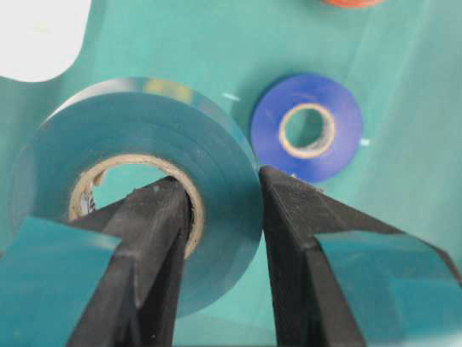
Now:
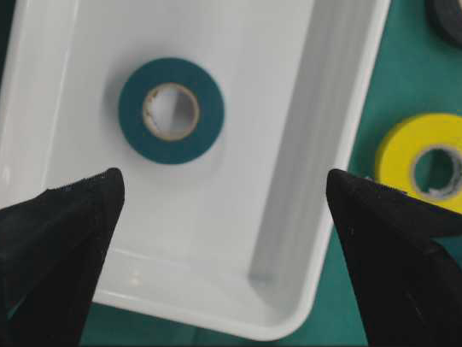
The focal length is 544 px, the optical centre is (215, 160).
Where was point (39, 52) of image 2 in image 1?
out of view
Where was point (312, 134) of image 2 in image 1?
out of view
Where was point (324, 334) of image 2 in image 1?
hidden
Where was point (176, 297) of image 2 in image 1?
out of view
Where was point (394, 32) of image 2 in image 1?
out of view
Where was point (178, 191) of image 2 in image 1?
out of view
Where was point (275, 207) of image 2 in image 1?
out of view
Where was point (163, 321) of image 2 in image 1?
out of view
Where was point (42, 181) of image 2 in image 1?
out of view
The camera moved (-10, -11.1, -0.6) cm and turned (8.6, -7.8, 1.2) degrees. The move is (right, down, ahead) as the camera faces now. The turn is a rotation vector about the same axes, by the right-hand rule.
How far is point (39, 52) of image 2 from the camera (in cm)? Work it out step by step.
Match in image 1: out of view, so can't triangulate
Depth by eye ≈ 34.9 cm
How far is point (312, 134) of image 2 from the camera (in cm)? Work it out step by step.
Match in image 1: out of view, so can't triangulate
Depth by eye ≈ 37.2 cm
